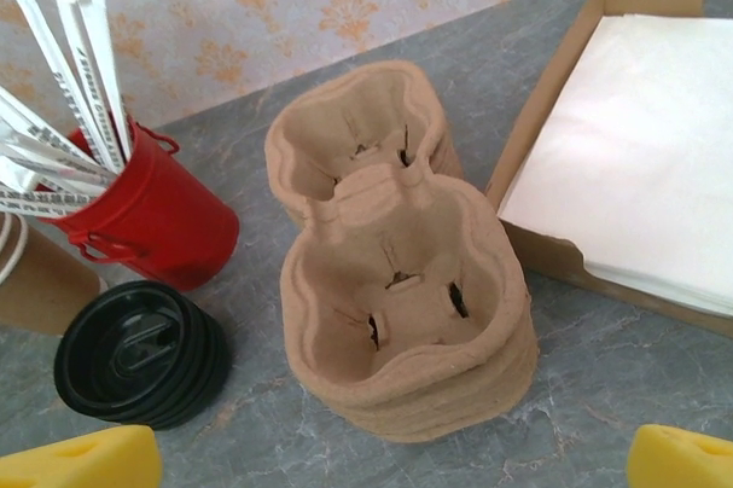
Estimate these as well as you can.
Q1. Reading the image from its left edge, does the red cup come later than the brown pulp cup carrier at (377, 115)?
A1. no

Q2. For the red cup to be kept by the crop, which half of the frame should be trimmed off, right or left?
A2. right

